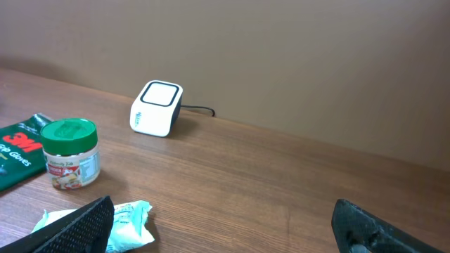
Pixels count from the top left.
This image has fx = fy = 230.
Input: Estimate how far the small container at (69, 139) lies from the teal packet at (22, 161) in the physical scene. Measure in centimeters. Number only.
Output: 11.2
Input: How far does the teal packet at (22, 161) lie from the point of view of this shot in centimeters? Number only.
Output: 33.4
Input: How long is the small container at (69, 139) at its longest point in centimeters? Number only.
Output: 9.9
